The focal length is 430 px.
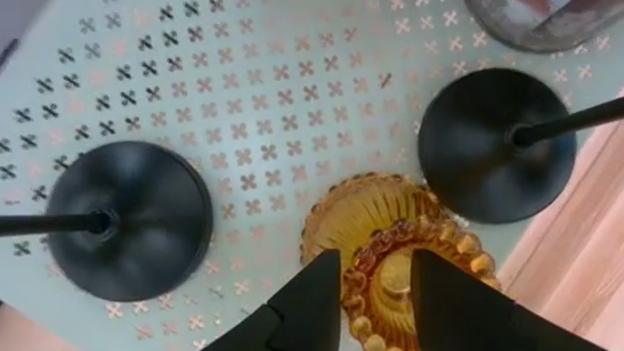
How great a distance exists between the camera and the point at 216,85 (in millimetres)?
195

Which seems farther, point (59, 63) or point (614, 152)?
point (614, 152)

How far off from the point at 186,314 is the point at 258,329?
5.56 inches

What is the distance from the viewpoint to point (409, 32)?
0.19 m

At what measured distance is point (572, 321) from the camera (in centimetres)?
33.6

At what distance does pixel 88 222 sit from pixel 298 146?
8.8 cm

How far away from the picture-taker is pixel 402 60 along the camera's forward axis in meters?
0.19

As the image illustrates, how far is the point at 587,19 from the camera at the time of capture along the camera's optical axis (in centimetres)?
15.2

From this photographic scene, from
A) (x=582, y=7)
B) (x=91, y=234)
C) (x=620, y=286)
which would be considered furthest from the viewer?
(x=620, y=286)

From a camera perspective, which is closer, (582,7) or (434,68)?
(582,7)

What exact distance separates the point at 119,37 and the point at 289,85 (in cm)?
7.7

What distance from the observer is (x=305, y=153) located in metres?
0.19

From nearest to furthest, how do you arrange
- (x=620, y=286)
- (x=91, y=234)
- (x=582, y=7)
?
1. (x=582, y=7)
2. (x=91, y=234)
3. (x=620, y=286)

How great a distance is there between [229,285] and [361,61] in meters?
0.12

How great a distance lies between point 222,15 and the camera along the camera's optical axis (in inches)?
7.72

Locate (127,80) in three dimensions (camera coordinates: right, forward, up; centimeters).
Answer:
(-8.1, 19.6, 4.1)

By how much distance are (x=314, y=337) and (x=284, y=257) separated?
13.3cm

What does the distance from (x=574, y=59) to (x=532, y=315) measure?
0.17 meters

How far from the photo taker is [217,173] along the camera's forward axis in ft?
0.64

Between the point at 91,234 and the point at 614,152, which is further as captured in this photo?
the point at 614,152

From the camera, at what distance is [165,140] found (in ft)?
0.64

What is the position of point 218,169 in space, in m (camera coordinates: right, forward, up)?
(-0.041, 0.194, 0.002)

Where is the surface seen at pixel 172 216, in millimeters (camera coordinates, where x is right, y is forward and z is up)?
(-57, 180, -17)
